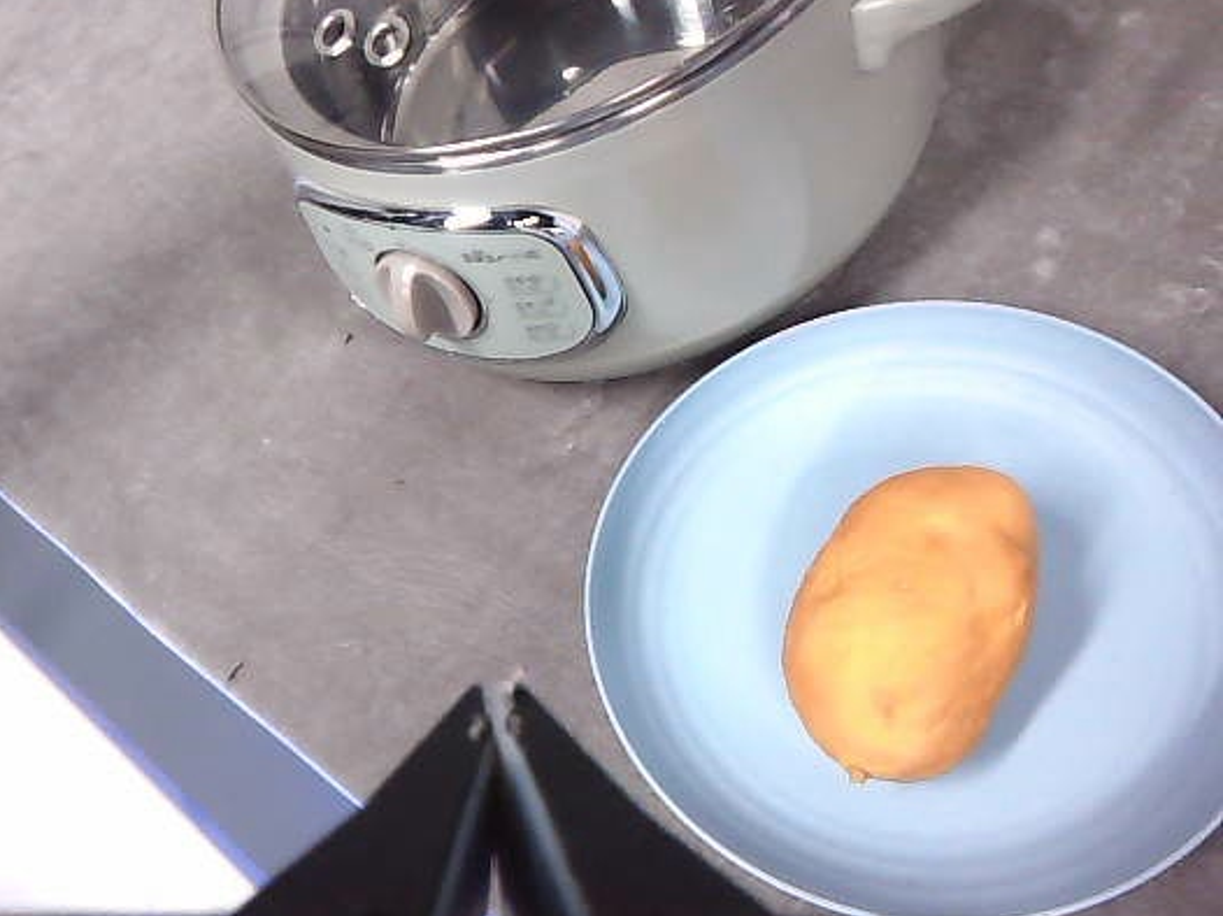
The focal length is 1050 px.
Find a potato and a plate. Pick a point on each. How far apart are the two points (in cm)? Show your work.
Potato: at (910, 619), depth ≈ 27.7 cm
Plate: at (1091, 786), depth ≈ 29.5 cm
Offset in the image plane ≈ 7.5 cm
Depth offset = 29.5 - 27.7 = 1.8 cm
Distance = √(offset in the image plane² + depth offset²) = √(7.5² + 1.8²) = 7.7 cm
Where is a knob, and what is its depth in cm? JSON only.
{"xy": [428, 303], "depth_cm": 35.0}
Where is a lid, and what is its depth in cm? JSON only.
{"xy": [403, 61], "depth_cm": 43.0}
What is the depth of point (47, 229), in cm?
59.3
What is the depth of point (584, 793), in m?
0.100
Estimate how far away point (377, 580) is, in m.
0.414
